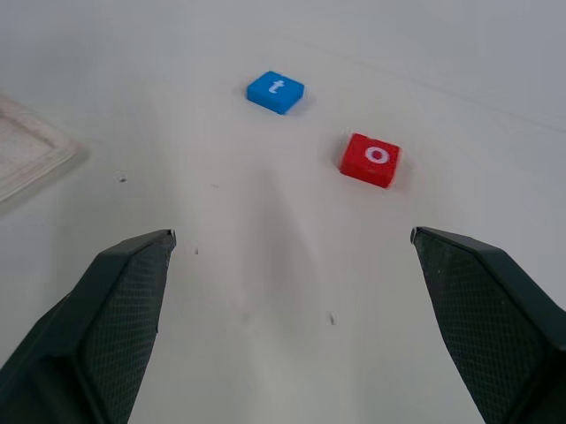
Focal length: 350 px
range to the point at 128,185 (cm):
21
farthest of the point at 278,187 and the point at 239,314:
point at 278,187
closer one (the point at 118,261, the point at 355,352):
point at 118,261
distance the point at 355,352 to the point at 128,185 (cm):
16
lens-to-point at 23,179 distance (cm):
20
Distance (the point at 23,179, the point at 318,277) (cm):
18
